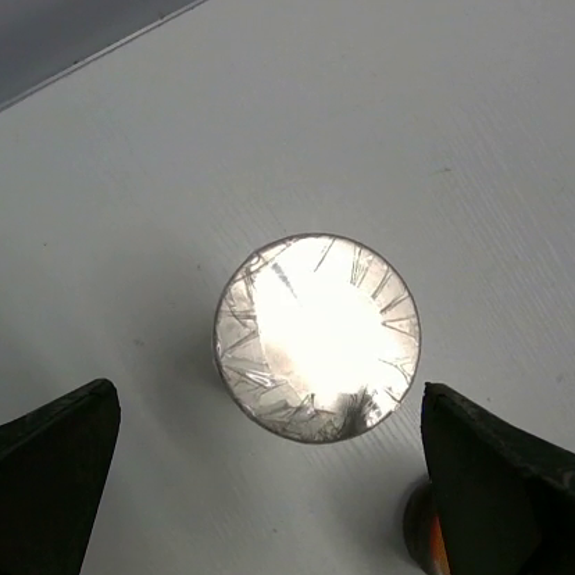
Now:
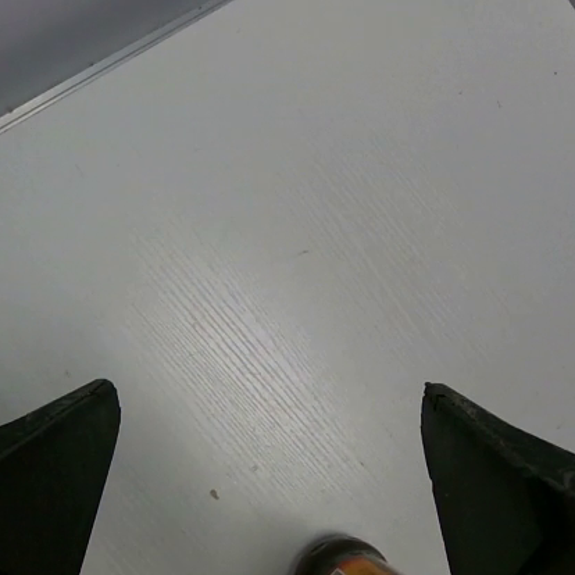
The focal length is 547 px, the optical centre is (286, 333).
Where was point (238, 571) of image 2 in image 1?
[350, 495]
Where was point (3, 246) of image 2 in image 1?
[145, 145]
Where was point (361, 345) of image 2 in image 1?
[498, 276]
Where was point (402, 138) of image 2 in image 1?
[558, 58]
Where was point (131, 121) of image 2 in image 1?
[275, 29]
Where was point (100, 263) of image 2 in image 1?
[236, 168]
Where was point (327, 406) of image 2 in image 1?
[455, 336]
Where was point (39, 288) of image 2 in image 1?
[176, 188]
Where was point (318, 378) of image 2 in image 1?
[449, 306]
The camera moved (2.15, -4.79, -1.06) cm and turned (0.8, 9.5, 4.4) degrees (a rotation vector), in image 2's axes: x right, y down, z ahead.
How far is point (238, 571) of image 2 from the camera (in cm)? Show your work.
Match in image 1: (350, 495)
Lens distortion: small
Corrected for the turn = (350, 495) rotated by (-0.8, -9.5, -4.4) degrees = (272, 500)
Disparity in y = 500 − 571 = -71 px
Pixels from centre = 500 − 333 = 167 px
Depth = (focal length × move down − pixels from centre × move ahead) / disparity = (547 × (-4.79) − 167 × (-1.06)) / (-71) = (-2620.13 − (-177.02)) / (-71) = -2443.11 / (-71) = 34.4 cm
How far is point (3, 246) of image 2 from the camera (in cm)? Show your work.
Match in image 1: (145, 145)
Lens distortion: small
Corrected for the turn = (145, 145) rotated by (-0.8, -9.5, -4.4) degrees = (29, 158)
Disparity in y = 158 − 246 = -88 px
Pixels from centre = 158 − 333 = -175 px
Depth = (focal length × move down − pixels from centre × move ahead) / disparity = (547 × (-4.79) − (-175) × (-1.06)) / (-88) = (-2620.13 − 185.5) / (-88) = -2805.63 / (-88) = 31.9 cm
